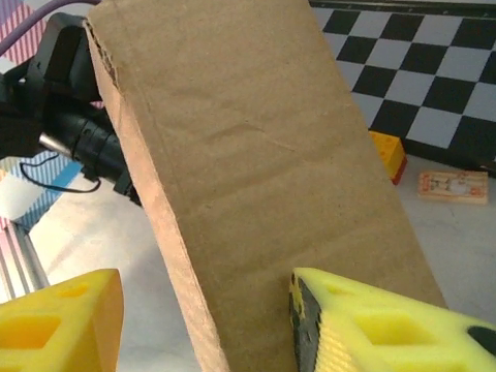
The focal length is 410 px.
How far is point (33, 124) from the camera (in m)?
0.33
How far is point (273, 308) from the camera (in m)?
0.10
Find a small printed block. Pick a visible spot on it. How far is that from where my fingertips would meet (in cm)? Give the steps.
Where the fingertips would meet: pixel (204, 289), depth ≈ 9.3 cm
Small printed block: pixel (437, 186), depth ≈ 41.0 cm
Ahead = object depth − fingertip depth = 41.0 − 9.3 = 31.7 cm
Right of the fingertips ≈ 24.2 cm
Down from the fingertips ≈ 1.6 cm
Distance = √(ahead² + right² + down²) = √(31.7² + 24.2² + 1.6²) = 39.9 cm
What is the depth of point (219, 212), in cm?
9.9
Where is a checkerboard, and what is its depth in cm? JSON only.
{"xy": [437, 75], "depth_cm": 43.5}
